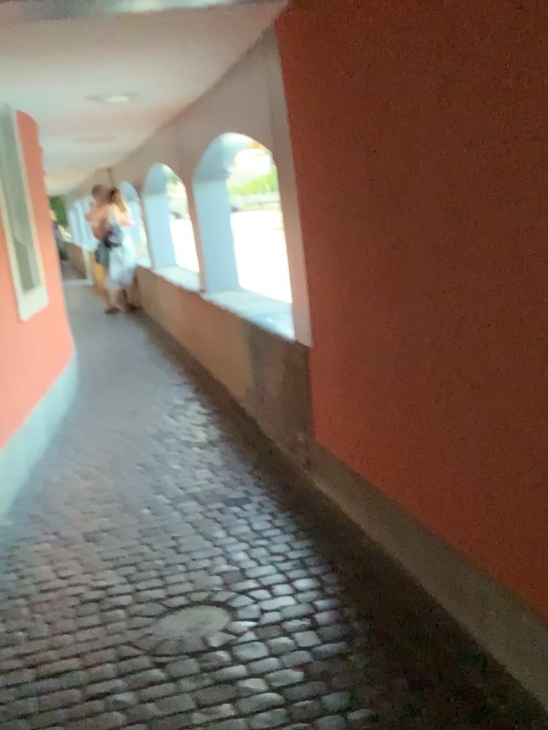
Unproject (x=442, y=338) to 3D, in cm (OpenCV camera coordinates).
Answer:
(48, -8, 271)

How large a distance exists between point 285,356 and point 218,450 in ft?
2.44

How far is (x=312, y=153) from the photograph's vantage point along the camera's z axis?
366 centimetres

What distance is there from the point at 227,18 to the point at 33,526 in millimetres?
2229

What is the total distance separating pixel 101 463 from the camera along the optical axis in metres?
4.93

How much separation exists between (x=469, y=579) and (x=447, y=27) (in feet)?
4.92

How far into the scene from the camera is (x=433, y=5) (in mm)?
2464

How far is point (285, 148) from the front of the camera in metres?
4.05

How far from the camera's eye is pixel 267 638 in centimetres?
288

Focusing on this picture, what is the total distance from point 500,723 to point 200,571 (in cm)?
142

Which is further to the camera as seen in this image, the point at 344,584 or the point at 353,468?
the point at 353,468

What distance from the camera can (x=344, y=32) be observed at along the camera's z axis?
10.3ft

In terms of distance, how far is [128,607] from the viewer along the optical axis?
322 centimetres

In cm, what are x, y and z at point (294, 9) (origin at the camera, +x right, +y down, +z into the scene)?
(8, -130, 360)

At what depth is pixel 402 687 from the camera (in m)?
2.53

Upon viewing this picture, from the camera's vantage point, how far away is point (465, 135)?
7.87ft

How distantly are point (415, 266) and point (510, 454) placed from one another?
694mm

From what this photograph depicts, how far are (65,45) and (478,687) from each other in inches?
119

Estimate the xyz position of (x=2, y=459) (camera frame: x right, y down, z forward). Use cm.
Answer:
(-136, 47, 484)
